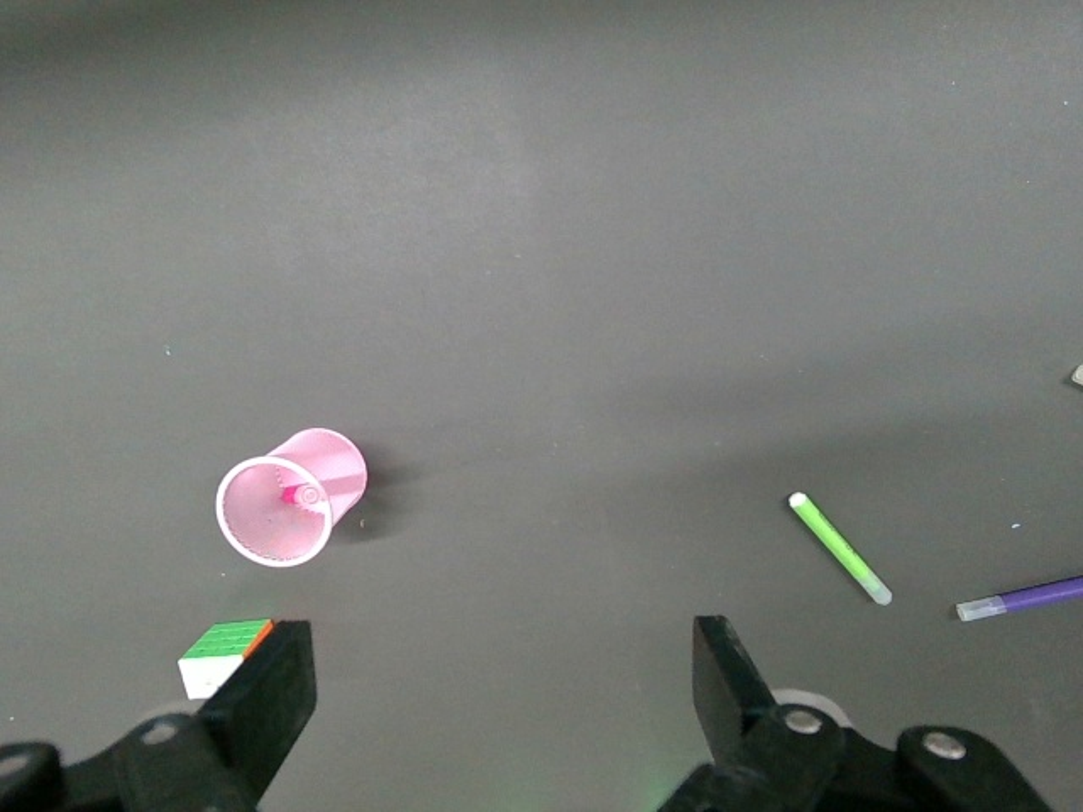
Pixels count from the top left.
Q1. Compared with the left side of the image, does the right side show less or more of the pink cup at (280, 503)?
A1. Less

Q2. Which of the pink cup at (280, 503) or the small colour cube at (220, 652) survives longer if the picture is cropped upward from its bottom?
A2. The pink cup

